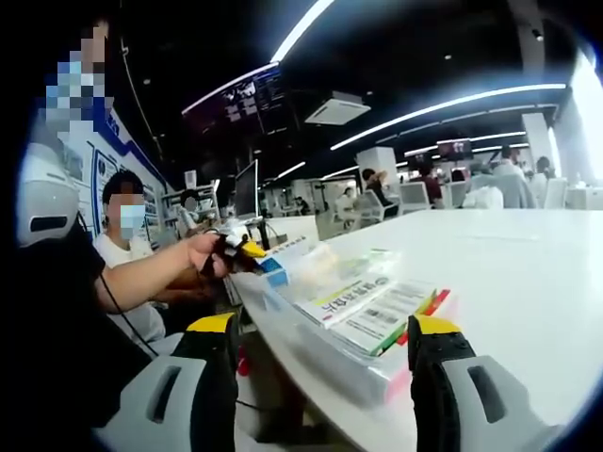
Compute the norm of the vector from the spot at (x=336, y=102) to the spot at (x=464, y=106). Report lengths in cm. approx. 285.7 cm
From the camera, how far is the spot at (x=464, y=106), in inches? approx. 110.9 in
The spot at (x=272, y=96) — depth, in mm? approx. 713 mm
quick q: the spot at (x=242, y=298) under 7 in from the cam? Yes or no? no
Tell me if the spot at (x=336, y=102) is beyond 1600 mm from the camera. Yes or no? yes
